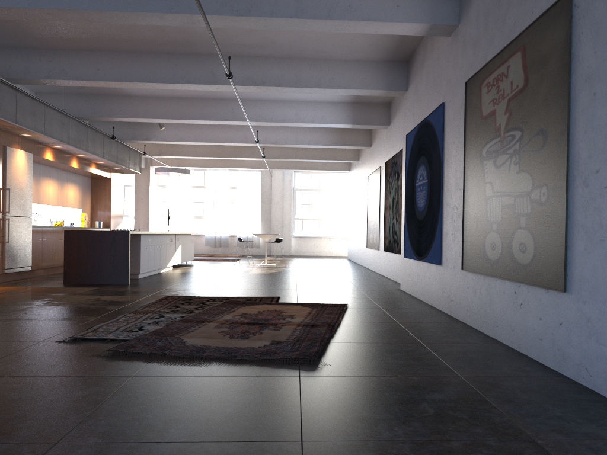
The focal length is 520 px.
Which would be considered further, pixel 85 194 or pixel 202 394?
pixel 85 194

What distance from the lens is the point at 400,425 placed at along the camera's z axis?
104 inches

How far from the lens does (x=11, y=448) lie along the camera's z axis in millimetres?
2290

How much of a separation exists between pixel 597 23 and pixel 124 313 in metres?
5.43

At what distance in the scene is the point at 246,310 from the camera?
248 inches

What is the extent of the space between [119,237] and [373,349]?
21.4 ft

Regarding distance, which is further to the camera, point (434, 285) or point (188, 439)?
point (434, 285)

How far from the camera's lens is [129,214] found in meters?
23.0

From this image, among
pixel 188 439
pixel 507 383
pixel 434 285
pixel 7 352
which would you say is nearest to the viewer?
pixel 188 439

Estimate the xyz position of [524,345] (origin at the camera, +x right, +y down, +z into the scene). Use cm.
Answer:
(164, 88, 432)

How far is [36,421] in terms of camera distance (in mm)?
2620

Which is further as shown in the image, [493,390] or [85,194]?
[85,194]

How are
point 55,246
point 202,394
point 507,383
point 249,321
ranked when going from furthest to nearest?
point 55,246
point 249,321
point 507,383
point 202,394

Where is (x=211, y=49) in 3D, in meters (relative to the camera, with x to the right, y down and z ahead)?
(-1.88, -3.11, 8.62)

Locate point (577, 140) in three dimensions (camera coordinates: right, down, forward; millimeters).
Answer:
(1705, -672, 3564)

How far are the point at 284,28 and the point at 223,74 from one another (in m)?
2.79

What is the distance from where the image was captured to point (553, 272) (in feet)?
12.6

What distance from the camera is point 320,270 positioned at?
13958 millimetres

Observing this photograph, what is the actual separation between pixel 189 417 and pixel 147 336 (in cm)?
202

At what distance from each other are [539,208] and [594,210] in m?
0.72

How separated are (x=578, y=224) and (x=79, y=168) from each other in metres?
12.0

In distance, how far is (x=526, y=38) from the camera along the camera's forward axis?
435 centimetres

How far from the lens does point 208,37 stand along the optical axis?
26.5ft
